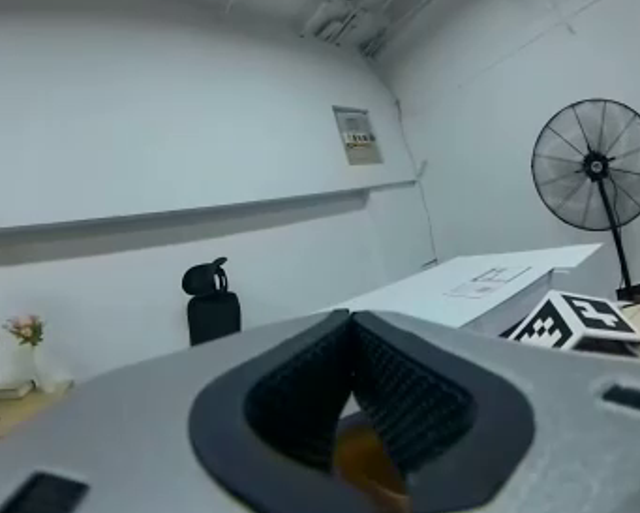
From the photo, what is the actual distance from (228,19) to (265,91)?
73.3cm

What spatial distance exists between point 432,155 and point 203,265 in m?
2.280

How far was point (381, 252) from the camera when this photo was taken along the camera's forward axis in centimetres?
245.5

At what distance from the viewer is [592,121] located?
1078mm

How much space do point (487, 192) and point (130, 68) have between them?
113.69 inches

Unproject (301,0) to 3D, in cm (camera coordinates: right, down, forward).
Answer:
(-22.4, -215.3, 179.1)

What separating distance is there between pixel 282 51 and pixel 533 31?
2185 millimetres

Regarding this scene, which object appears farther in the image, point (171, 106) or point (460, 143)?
point (460, 143)

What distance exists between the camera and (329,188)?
2105mm

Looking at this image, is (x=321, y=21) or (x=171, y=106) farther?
(x=321, y=21)

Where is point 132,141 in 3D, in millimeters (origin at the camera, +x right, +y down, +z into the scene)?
(-1068, -575, 1357)

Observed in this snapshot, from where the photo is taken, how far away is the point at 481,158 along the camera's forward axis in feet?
7.071

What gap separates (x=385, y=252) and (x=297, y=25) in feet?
7.559

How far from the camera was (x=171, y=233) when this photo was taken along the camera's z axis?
158.0 centimetres

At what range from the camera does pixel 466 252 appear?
2.520 m

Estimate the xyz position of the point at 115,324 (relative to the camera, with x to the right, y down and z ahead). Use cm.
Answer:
(-106.4, 40.2, 138.3)

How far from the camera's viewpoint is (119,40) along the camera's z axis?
1266mm

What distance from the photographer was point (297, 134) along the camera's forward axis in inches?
78.53

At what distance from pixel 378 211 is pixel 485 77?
157.0 cm

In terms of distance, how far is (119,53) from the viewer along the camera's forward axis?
4.191 ft
